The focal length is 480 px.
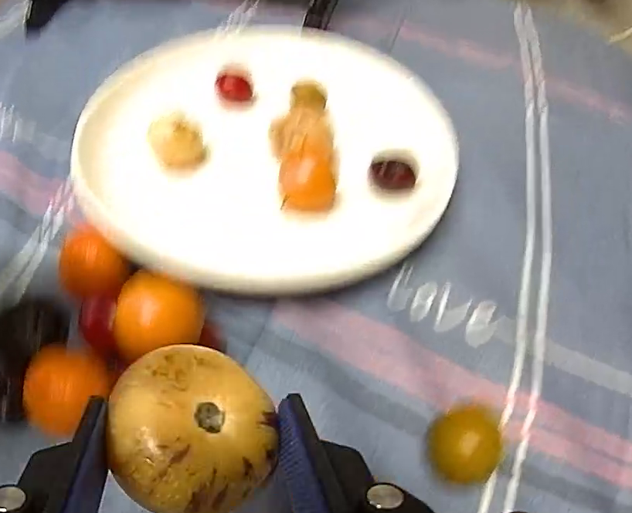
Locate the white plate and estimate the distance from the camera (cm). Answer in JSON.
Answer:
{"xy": [127, 224], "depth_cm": 25.9}

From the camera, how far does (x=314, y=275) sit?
23.3 cm

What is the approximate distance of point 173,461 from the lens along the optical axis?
0.095 meters

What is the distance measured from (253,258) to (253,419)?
16.4cm

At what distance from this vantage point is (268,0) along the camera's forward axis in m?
0.495

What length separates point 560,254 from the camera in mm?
288

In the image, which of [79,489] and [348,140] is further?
[348,140]

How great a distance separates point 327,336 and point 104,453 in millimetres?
160

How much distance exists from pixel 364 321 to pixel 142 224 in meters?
0.142

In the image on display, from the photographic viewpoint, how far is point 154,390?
0.104 metres

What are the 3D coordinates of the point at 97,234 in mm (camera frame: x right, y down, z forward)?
(-117, -13, 238)

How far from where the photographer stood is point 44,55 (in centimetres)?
40.9

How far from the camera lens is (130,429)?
98 millimetres

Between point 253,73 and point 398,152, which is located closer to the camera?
point 398,152

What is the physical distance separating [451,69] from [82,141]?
32.1 centimetres

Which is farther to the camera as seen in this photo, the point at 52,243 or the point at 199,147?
the point at 199,147

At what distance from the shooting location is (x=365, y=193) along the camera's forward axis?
0.999 ft

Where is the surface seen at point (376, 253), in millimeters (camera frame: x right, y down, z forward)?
(32, -2, 247)
